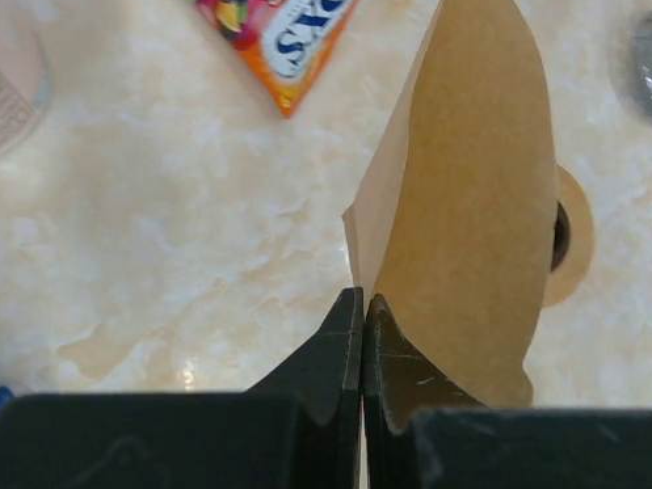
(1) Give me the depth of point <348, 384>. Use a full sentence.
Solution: The distance from the camera to point <348, 384> is 8.3 centimetres.
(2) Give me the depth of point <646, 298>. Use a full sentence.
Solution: The distance from the camera to point <646, 298> is 44.2 centimetres.
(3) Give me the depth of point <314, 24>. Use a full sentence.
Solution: The distance from the camera to point <314, 24> is 29.8 centimetres.
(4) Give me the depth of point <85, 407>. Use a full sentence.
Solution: The distance from the camera to point <85, 407> is 3.5 centimetres.
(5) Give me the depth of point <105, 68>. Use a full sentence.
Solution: The distance from the camera to point <105, 68> is 31.5 centimetres.
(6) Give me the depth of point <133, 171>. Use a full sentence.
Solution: The distance from the camera to point <133, 171> is 31.8 centimetres.
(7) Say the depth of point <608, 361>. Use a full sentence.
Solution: The distance from the camera to point <608, 361> is 42.6 centimetres.
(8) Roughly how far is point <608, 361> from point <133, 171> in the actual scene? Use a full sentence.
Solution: A straight line from point <608, 361> to point <133, 171> would be 40.4 centimetres long.
